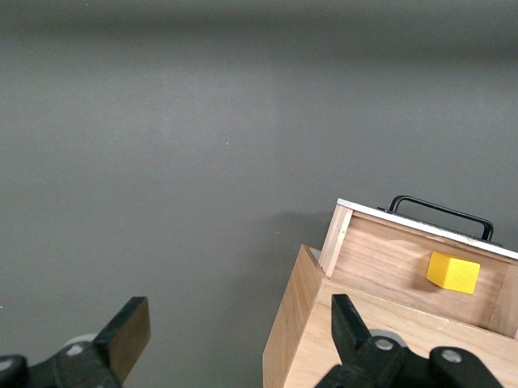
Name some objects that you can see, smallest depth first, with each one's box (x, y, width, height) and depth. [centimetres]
yellow cube: [426, 251, 54, 43], 47.0 cm
wooden drawer box: [263, 200, 255, 188], 51.6 cm

